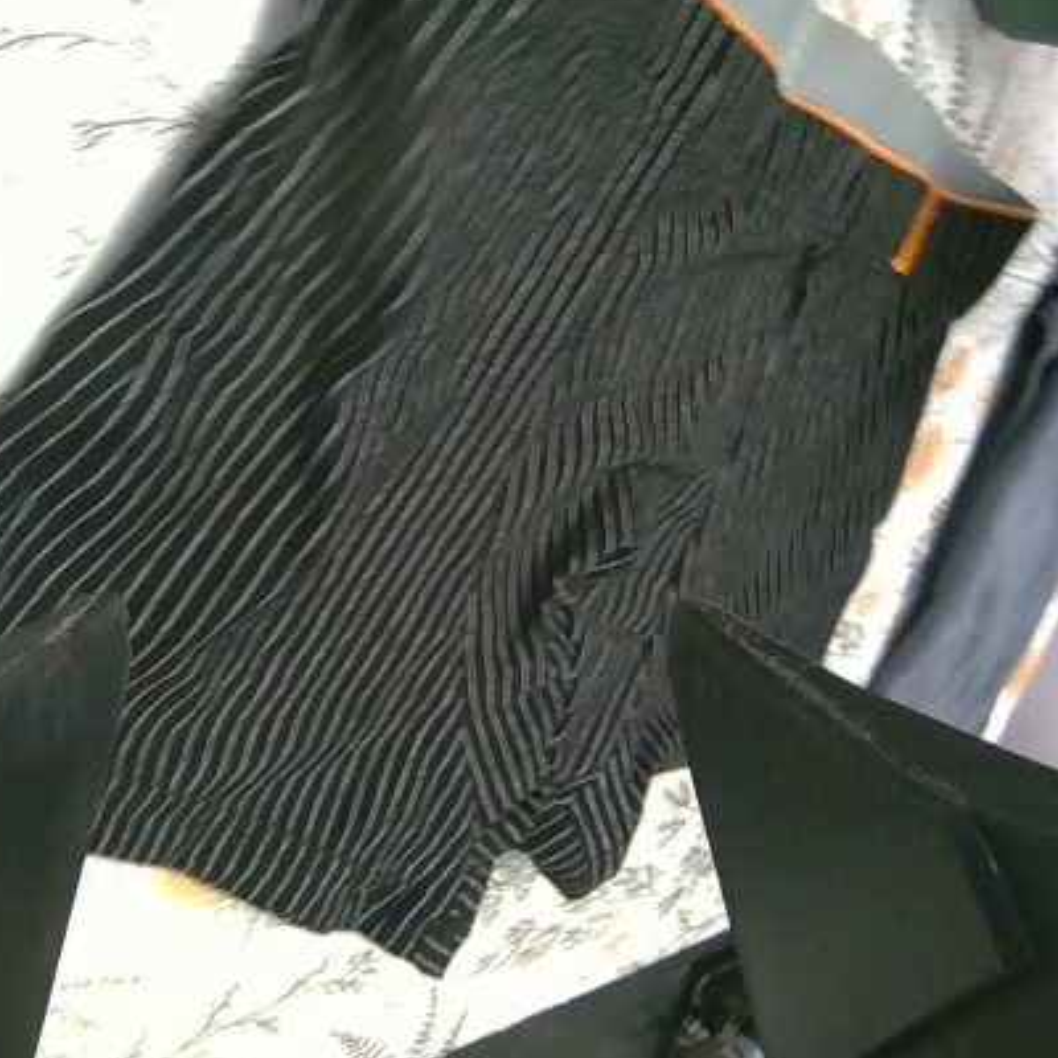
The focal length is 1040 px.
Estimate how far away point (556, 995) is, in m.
0.40
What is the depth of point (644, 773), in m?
0.34
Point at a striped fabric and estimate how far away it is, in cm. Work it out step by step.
Position in the image: (511, 339)
Opposite edges: (178, 866), (735, 36)
Size in the image = √((735 - 178)² + (866 - 36)²) = 1000 px
True size ≈ 23.0 cm
Distance from the camera = focal length × true size / size in the image = 1040 × 23.0 / 1000 = 23.9 cm
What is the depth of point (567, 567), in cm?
28.4
